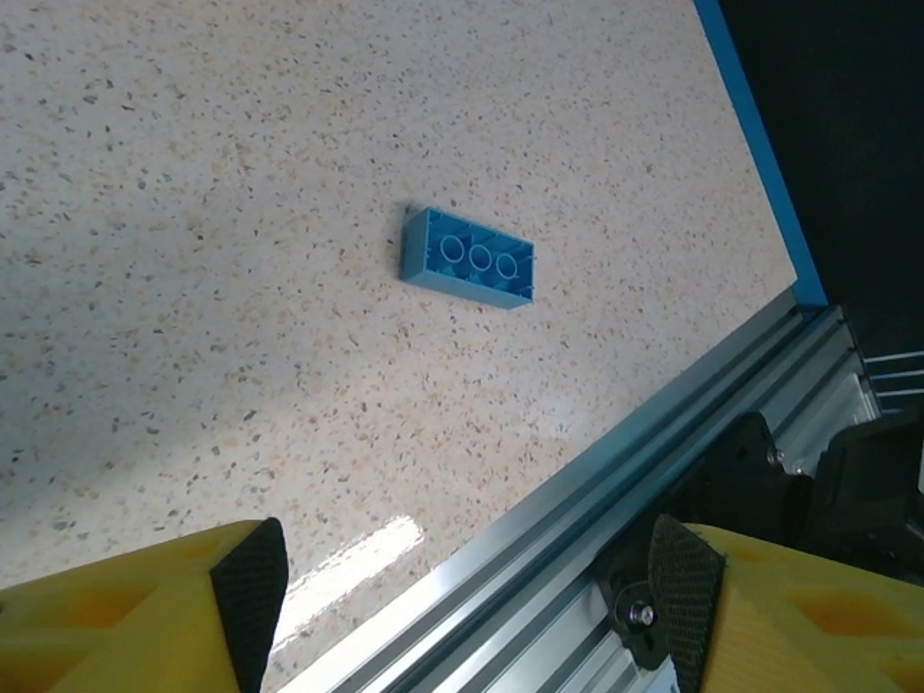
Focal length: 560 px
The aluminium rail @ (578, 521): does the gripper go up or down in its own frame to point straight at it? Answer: down
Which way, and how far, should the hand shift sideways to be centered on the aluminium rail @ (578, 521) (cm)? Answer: right by 5.9
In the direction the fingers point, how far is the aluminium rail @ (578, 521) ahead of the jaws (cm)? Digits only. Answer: 16.4
